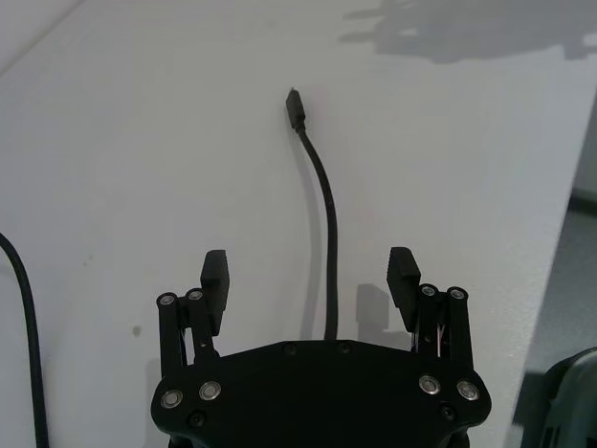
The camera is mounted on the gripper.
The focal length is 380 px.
the small black plug at [294, 103] camera range = 0.25 metres
